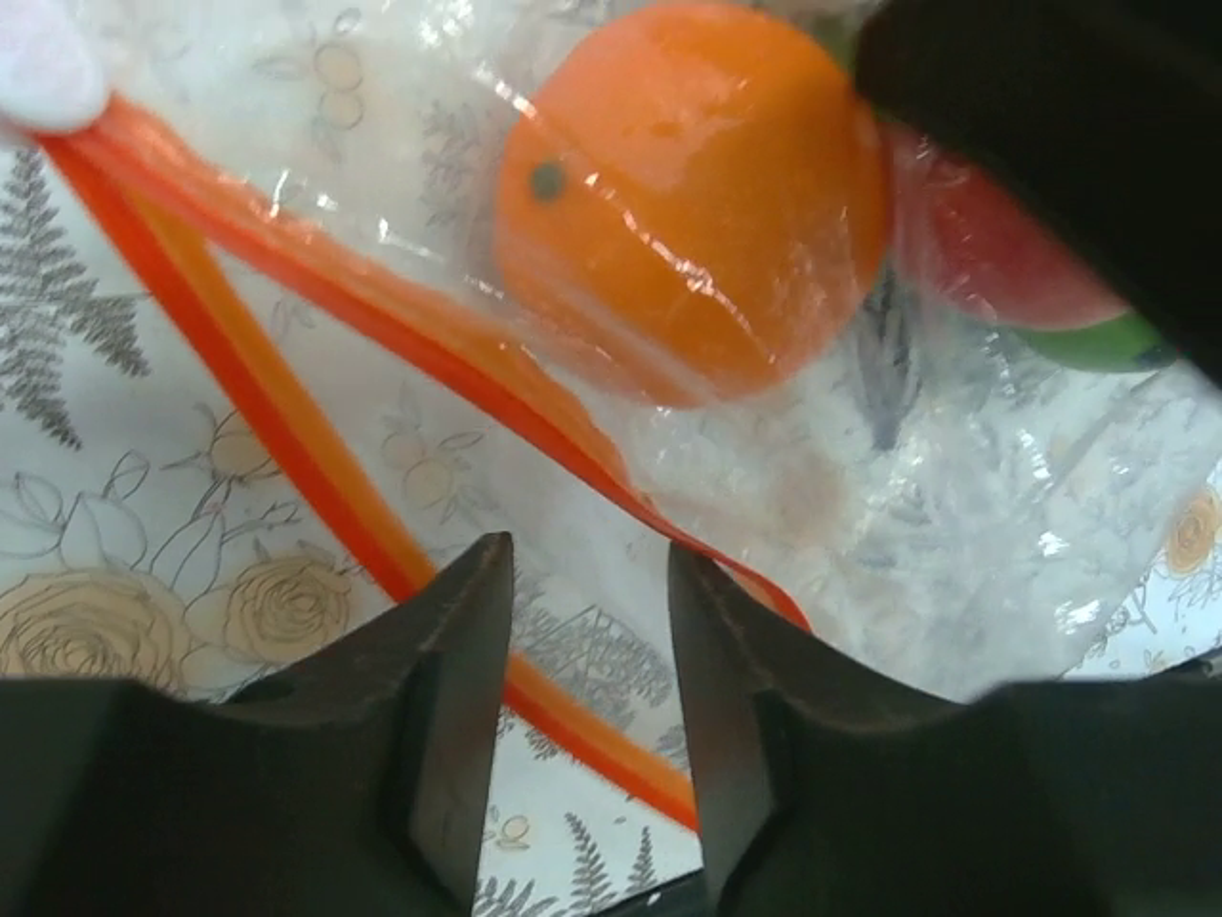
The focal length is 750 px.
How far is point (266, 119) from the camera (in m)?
0.151
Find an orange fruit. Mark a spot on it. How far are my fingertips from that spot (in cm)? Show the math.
Where the fingertips would meet: pixel (589, 556), depth ≈ 14.9 cm
Orange fruit: pixel (694, 214), depth ≈ 12.9 cm
Ahead = object depth − fingertip depth = 12.9 − 14.9 = -2.0 cm
Right of the fingertips ≈ 1.8 cm
Down from the fingertips ≈ -6.1 cm
Distance = √(ahead² + right² + down²) = √((-2.0)² + 1.8² + (-6.1)²) = 6.7 cm
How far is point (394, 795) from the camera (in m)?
0.066
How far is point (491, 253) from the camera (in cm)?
17.5
